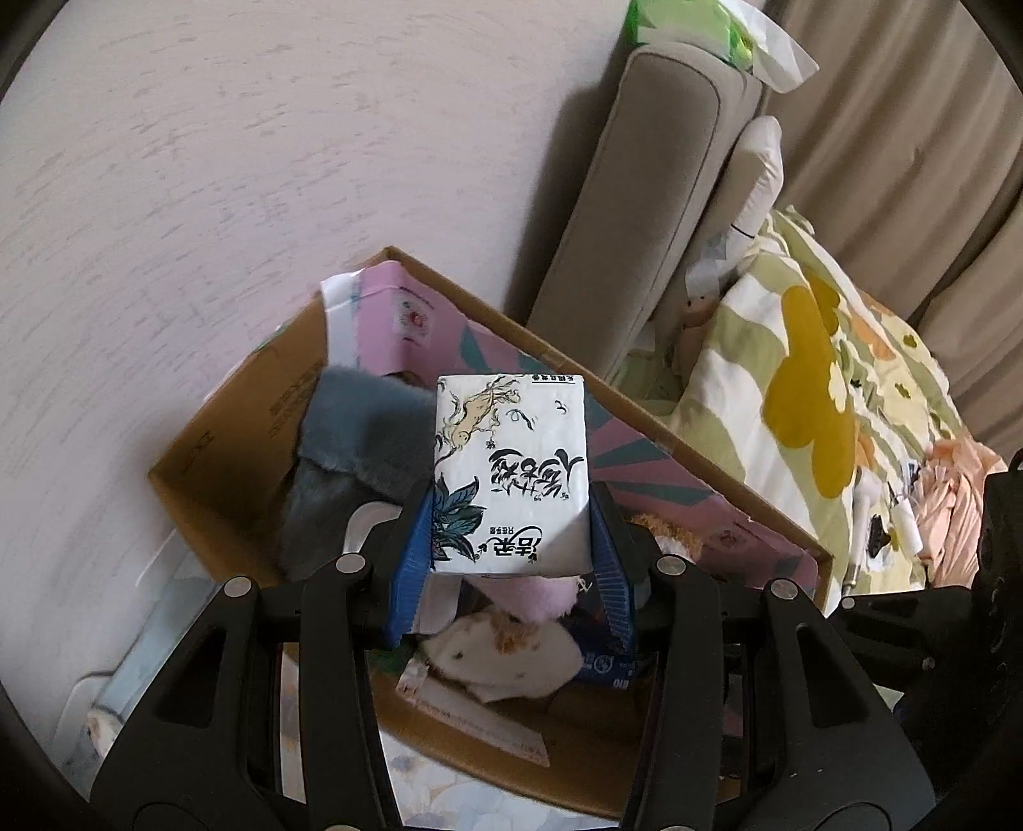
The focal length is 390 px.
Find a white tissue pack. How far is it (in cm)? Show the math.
Location: (510, 473)
Opposite edges: (512, 374), (512, 574)
Apparent size = 574 − 374 = 200 px
Physical size ≈ 5.8 cm
Depth = focal length × physical size / apparent size = 390 × 5.8 / 200 = 11.3 cm
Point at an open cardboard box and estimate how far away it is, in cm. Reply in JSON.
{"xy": [211, 448], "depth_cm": 15.8}
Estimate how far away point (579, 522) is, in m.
0.107
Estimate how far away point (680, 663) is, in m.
0.051
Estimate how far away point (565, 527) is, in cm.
10.6
